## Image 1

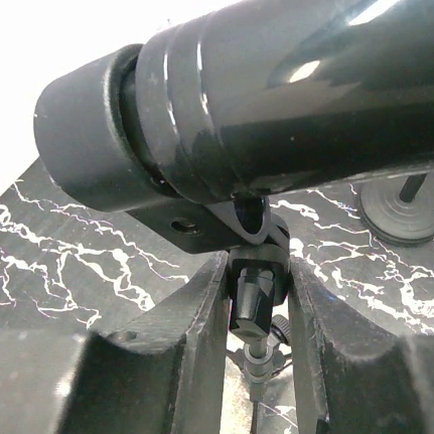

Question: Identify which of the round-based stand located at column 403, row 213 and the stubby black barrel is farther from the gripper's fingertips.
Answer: The round-based stand

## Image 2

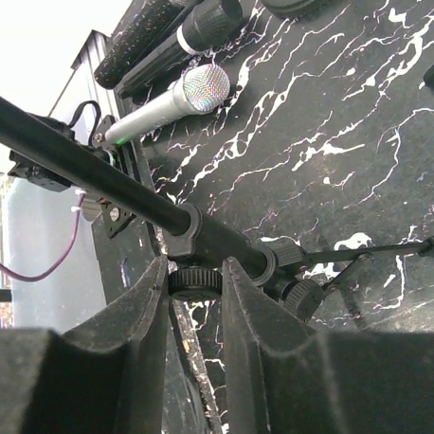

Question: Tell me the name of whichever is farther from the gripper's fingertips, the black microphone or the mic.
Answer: The black microphone

